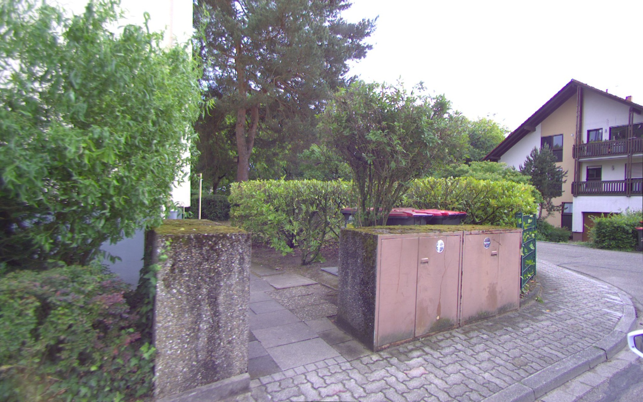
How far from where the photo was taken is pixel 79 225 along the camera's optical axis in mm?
2160

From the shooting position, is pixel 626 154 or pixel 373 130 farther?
pixel 626 154

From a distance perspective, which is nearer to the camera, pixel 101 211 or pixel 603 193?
pixel 101 211

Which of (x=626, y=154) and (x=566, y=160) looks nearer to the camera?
(x=626, y=154)

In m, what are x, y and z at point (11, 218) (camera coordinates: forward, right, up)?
(2.08, -1.98, -0.09)

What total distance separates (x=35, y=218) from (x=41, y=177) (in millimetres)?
268

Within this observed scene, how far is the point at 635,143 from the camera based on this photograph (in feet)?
74.2

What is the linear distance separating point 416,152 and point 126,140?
2753 mm

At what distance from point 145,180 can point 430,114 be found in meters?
3.10

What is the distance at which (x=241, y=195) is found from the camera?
8012 millimetres

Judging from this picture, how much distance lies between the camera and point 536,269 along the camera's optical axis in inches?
271

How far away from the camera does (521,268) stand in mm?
5045

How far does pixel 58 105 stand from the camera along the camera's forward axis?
2091mm

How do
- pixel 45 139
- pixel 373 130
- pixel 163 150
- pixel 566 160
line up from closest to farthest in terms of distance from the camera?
pixel 45 139 → pixel 163 150 → pixel 373 130 → pixel 566 160

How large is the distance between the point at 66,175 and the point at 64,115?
1.26ft

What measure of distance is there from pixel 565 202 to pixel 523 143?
615 centimetres

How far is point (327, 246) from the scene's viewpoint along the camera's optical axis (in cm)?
788

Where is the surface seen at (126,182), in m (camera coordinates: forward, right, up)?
(2.21, -1.33, 0.14)

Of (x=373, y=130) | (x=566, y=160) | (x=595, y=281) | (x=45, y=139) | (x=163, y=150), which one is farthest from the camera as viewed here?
(x=566, y=160)

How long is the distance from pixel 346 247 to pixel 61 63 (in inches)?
106

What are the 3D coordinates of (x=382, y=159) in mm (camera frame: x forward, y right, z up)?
(3959, 710, 501)

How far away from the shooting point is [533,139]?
29.5 meters

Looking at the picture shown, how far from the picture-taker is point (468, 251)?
151 inches
